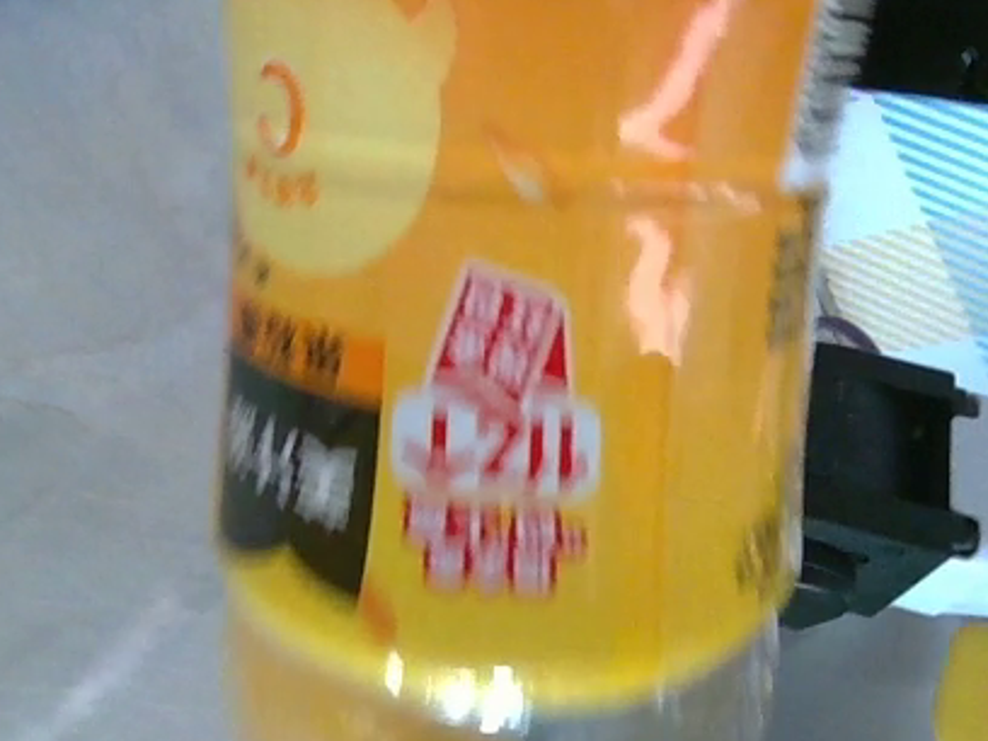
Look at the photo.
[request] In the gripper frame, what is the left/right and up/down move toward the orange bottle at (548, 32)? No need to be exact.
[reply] Right by 1 cm / up by 6 cm.
